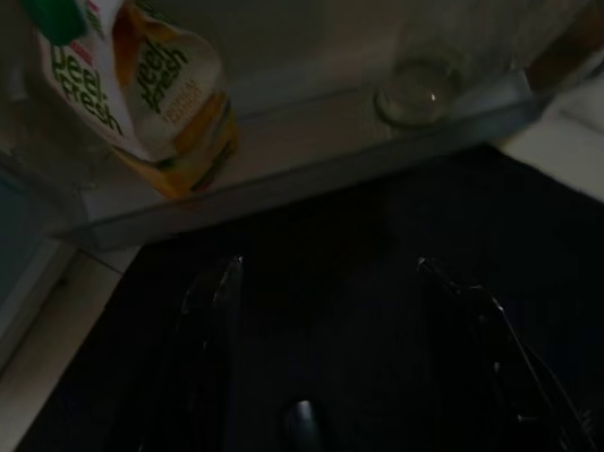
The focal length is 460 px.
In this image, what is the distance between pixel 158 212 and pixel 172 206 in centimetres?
1.1

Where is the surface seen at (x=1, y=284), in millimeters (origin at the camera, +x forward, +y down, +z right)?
(551, 72, -368)

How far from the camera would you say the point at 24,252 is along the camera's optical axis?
564mm

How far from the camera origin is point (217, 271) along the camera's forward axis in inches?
3.71

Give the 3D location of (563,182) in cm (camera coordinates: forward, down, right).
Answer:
(75.4, -7.1, 42.8)

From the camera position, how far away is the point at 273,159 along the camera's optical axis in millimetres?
362

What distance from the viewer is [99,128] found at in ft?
0.80

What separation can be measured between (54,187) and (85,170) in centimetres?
4.9

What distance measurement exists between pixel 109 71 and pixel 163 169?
0.09 meters

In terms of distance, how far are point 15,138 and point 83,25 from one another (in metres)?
0.14

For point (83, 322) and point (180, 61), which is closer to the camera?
point (180, 61)

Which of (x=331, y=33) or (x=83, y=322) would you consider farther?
(x=83, y=322)

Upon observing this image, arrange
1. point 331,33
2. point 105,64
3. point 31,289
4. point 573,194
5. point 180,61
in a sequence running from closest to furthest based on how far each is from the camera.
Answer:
point 105,64, point 180,61, point 331,33, point 31,289, point 573,194

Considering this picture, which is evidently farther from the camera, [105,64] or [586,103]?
[586,103]

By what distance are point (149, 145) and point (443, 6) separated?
0.549 ft

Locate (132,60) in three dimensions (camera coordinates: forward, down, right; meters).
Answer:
(0.194, -0.072, -0.074)

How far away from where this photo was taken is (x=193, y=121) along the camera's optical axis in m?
0.25

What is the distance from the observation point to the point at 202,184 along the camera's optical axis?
1.090 ft

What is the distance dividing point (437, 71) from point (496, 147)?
521mm

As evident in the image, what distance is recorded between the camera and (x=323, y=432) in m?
0.63

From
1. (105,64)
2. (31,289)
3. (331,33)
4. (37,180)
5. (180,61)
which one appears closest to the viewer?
(105,64)

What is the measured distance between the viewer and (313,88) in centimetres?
37.7

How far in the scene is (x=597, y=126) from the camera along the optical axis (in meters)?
0.78
